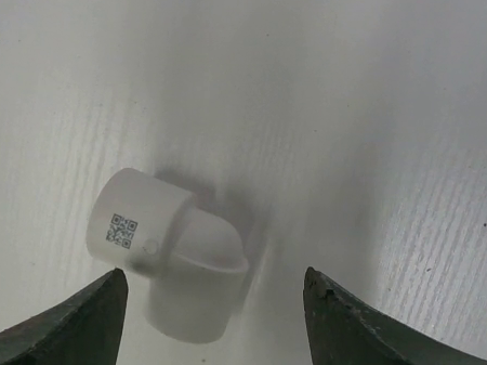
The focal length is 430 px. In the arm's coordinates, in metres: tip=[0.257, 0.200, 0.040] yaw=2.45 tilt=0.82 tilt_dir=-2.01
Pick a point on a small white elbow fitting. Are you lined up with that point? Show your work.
Small white elbow fitting: pixel (147, 230)
Going straight down, the gripper lands at: (215, 280)
Error right in the image: about -0.021 m
Error up in the image: about 0.018 m
Image right, in the arm's axes = (cos(yaw), sin(yaw)) = (cos(2.45), sin(2.45)) = (-0.770, 0.638)
Image up, in the arm's axes = (-sin(yaw), cos(yaw)) = (-0.638, -0.770)
Move = error right * image right + error up * image up = -0.021 * (-0.770, 0.638) + 0.018 * (-0.638, -0.770) = (0.005, -0.027) m
Target = tip + move = (0.257, 0.200) + (0.005, -0.027) = (0.262, 0.173) m
Distance to move = sqrt(0.005^2 + (-0.027)^2) = 0.027 m
Lined up (within 0.02 m)? 0.027 >= 0.02, so no
